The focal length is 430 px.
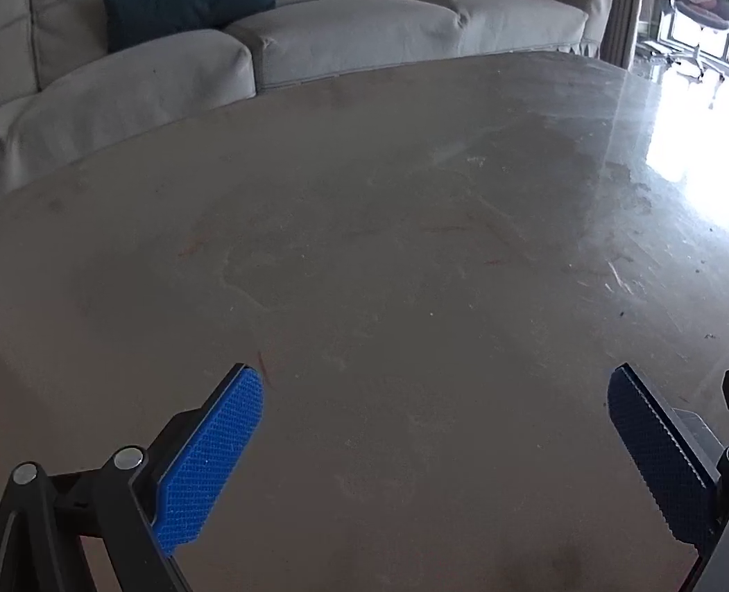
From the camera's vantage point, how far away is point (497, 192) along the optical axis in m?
0.347

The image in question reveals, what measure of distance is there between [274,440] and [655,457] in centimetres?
17.9

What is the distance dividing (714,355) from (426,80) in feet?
1.717

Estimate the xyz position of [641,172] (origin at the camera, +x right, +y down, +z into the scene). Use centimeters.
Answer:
(28.9, -12.7, 36.5)

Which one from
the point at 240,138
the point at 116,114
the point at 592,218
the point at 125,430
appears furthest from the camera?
the point at 116,114

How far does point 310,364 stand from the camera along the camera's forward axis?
24.2 centimetres

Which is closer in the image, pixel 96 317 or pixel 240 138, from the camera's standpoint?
pixel 96 317

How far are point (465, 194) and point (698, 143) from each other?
38.7 centimetres

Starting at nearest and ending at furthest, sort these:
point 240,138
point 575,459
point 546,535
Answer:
point 546,535
point 575,459
point 240,138

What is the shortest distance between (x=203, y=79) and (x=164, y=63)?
0.420ft

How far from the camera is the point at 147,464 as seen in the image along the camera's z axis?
0.073 meters

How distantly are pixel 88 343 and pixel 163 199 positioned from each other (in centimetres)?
17.2

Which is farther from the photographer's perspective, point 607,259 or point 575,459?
point 607,259

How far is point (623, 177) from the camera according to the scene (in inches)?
14.12

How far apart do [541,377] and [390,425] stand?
0.286 ft

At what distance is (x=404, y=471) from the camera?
193mm

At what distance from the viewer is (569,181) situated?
35.4 cm

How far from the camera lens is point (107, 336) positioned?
263 millimetres

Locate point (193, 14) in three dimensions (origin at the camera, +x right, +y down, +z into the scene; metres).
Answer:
(-0.620, -0.910, 1.122)

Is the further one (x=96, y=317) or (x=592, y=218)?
(x=592, y=218)

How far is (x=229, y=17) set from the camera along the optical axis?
119.2 cm

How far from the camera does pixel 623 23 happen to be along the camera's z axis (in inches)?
58.65

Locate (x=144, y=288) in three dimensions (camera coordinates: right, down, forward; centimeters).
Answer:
(-16.8, -0.2, 29.5)
